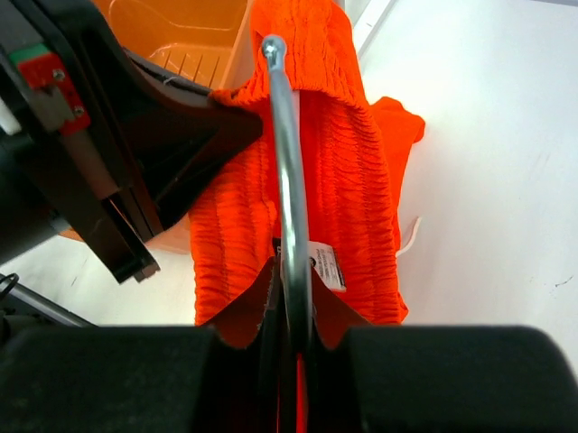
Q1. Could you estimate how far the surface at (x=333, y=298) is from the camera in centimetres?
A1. I'd estimate 9.9 cm.

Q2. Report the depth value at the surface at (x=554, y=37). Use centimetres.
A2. 50.9 cm from the camera.

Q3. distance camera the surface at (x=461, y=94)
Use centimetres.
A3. 51.3 cm, roughly.

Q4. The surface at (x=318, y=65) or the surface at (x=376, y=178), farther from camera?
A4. That's the surface at (x=376, y=178).

